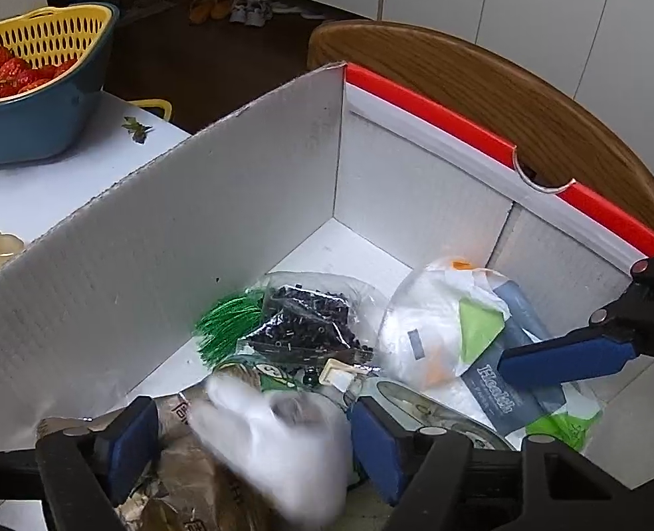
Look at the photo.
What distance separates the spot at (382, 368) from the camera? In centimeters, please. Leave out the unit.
22.3
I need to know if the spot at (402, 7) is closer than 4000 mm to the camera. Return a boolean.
true
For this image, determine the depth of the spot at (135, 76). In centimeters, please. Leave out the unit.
187.4
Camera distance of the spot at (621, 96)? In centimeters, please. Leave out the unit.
138.2
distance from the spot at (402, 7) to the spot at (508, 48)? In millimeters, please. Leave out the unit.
450
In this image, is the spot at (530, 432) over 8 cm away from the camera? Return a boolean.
true
